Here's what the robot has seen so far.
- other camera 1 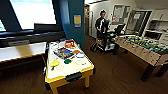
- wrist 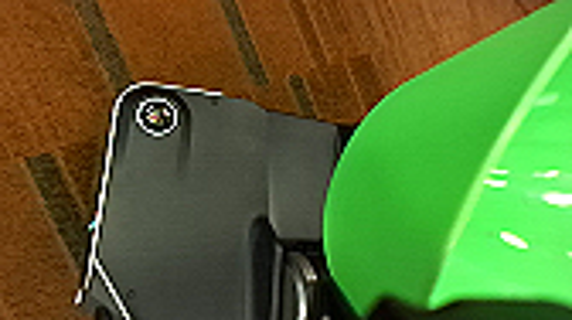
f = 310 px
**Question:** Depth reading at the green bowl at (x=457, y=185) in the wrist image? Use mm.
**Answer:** 89

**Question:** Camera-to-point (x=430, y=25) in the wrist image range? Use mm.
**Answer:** 1234

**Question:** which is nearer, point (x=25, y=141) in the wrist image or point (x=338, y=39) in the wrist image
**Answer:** point (x=25, y=141) in the wrist image

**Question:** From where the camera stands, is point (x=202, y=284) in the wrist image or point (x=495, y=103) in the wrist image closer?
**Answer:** point (x=495, y=103) in the wrist image

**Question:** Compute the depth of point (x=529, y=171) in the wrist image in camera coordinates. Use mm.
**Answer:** 155

